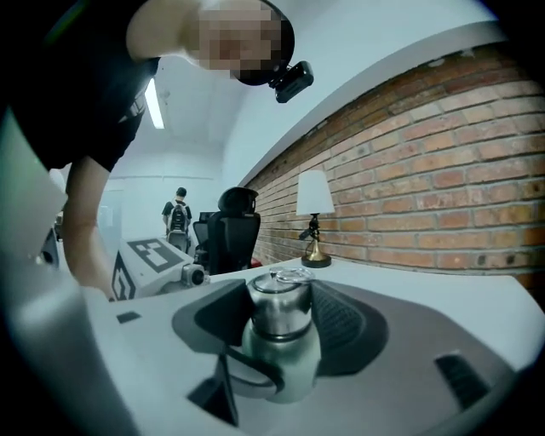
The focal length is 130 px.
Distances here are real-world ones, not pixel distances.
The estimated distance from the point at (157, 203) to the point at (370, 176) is 3872 mm.
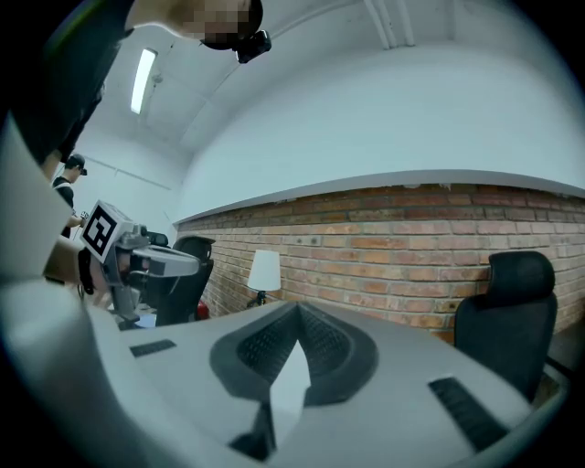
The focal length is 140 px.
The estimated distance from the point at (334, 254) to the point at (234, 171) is 989 mm.
